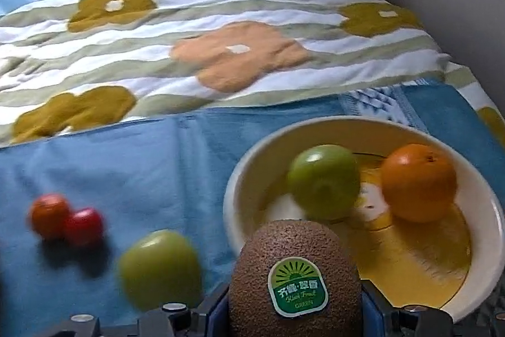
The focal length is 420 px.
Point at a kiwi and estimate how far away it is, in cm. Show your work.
Position in the image: (295, 302)
Endpoints: (229, 305), (360, 302)
Apparent size = √((360 − 229)² + (305 − 302)²) = 131 px
True size ≈ 4.1 cm
Distance = focal length × true size ÷ apparent size = 420 × 4.1 ÷ 131 = 13.1 cm
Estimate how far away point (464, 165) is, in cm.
32.1
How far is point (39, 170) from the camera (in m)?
0.34
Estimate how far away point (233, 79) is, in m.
0.79
